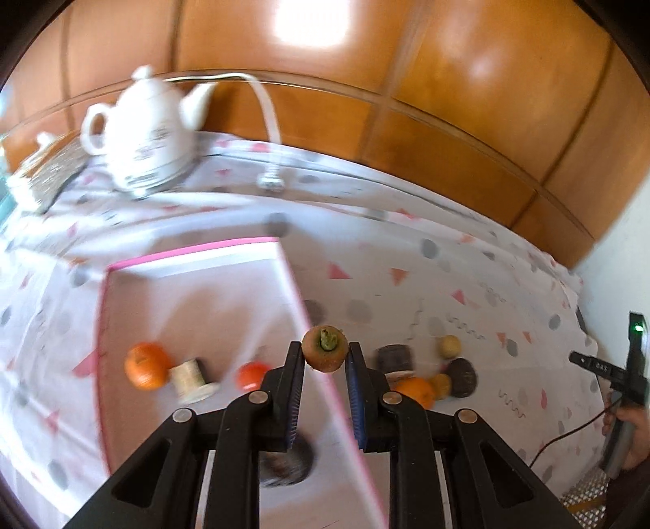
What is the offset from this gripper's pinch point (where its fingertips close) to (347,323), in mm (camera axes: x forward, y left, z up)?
(118, -25, -5)

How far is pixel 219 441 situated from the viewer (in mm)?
51

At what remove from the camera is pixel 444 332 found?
27.7 cm

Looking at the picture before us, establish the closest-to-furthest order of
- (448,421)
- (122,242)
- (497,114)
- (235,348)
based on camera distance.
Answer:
1. (448,421)
2. (235,348)
3. (122,242)
4. (497,114)

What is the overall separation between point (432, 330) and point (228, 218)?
274 millimetres

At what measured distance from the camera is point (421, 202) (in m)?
0.401

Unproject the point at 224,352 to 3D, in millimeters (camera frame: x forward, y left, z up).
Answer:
(198, 84, -59)

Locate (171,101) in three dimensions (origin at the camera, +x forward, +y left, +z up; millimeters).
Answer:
(229, 211, 253)

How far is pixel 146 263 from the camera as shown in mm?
206

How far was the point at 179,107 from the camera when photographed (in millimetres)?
243

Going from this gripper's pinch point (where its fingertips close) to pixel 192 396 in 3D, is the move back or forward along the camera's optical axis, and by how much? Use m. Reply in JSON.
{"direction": "forward", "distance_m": 0.021}

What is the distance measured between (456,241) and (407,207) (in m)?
0.098

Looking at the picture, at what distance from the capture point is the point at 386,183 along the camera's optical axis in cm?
40.9

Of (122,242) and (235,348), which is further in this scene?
(122,242)

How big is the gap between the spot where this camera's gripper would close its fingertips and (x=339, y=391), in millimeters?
96

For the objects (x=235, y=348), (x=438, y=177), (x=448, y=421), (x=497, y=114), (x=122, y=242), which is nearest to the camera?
(x=448, y=421)

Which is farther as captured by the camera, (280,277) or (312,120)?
(312,120)

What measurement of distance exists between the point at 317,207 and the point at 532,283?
1.494 ft

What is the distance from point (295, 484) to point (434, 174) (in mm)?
500

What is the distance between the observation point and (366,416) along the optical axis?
0.225 feet

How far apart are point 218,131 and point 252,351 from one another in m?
0.400

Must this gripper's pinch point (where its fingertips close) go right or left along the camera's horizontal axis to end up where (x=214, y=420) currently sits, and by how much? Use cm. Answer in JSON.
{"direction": "left", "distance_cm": 3.4}

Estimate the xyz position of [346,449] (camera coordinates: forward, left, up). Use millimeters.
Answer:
(154, -17, -122)

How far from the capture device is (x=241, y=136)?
0.380m

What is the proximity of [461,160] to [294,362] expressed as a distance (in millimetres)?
462

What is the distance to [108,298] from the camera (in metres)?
0.176
